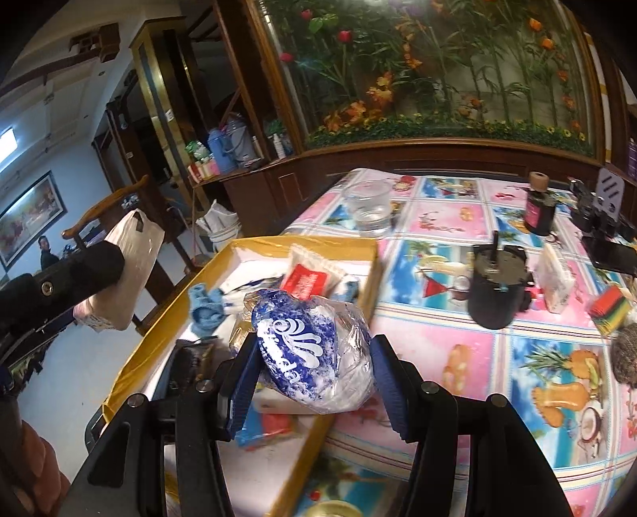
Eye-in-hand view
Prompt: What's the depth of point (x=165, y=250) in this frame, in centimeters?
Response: about 287.5 cm

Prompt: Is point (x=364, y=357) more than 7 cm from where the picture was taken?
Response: yes

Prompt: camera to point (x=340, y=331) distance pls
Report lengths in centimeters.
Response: about 11.0 cm

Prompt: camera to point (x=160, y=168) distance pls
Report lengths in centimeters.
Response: about 303.0 cm

